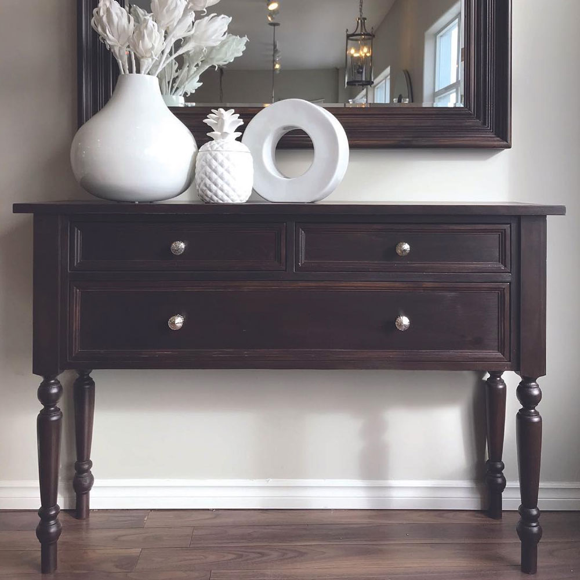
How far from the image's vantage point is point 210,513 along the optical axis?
192cm

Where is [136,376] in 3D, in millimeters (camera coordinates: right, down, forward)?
(-451, 252, 1948)

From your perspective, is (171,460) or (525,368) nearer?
(525,368)

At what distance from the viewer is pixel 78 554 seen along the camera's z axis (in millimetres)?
1666

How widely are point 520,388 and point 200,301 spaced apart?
0.76 meters

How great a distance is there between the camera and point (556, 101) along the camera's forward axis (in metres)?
1.88

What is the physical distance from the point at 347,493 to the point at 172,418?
561 millimetres

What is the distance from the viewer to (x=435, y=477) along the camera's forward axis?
1.97m

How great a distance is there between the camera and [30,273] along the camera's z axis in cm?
192

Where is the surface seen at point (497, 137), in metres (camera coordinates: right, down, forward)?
(0.58, -0.43, 1.85)

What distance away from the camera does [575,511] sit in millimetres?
1942

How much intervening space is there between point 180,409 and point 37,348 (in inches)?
22.2

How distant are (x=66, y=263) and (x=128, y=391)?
589mm

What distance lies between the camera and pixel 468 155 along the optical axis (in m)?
1.90

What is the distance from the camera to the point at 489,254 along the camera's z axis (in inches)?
58.4

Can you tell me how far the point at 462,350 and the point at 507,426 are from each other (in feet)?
1.95

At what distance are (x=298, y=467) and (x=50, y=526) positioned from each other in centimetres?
71

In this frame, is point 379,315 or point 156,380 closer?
point 379,315

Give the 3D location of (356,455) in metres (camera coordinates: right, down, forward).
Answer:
(0.20, 0.49, 1.96)

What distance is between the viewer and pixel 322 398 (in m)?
1.95

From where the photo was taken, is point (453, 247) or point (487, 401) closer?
point (453, 247)
